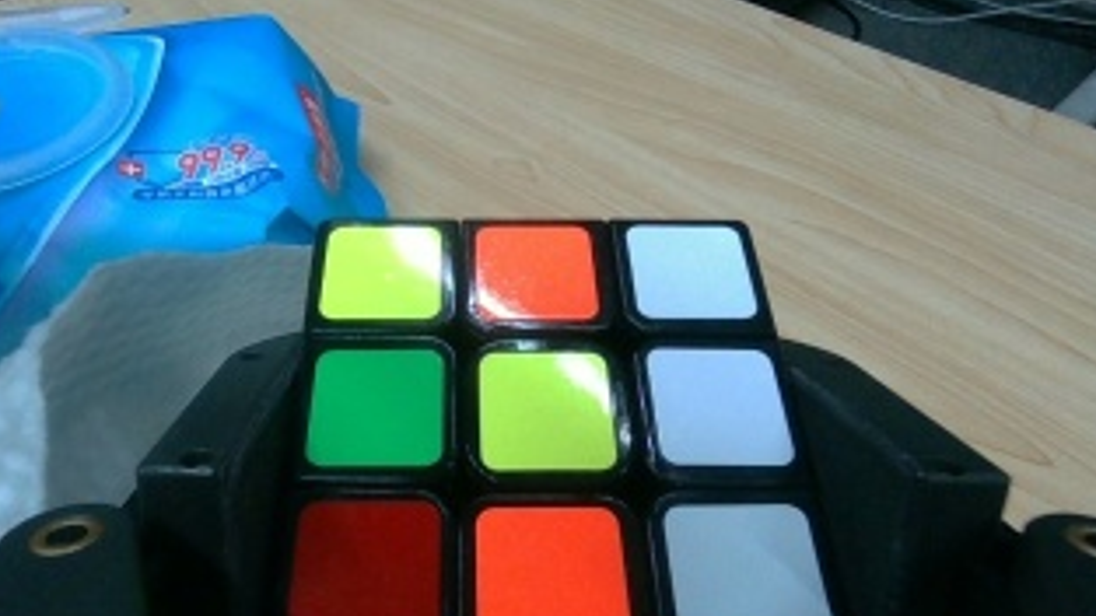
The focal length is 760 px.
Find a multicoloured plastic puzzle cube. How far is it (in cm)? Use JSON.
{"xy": [537, 446], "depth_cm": 7.5}
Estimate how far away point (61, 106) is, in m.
0.21
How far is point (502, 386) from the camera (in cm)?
7.8
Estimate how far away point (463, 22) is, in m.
0.39
